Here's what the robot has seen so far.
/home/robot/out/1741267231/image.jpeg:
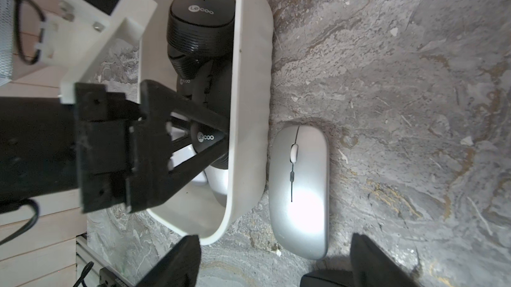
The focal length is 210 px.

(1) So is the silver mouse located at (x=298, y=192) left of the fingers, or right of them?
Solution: right
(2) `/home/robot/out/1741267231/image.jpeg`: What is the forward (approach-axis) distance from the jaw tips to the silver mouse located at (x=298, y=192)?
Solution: 73 millimetres
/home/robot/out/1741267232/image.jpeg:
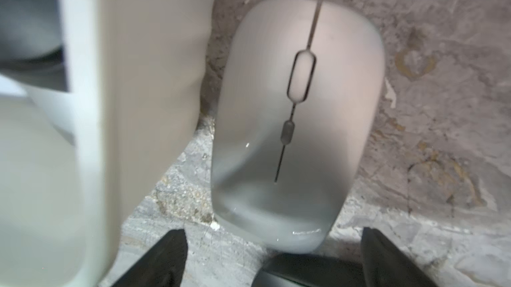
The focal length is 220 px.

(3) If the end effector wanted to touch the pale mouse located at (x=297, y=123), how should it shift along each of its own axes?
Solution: right 7 millimetres, up 50 millimetres, forward 6 millimetres
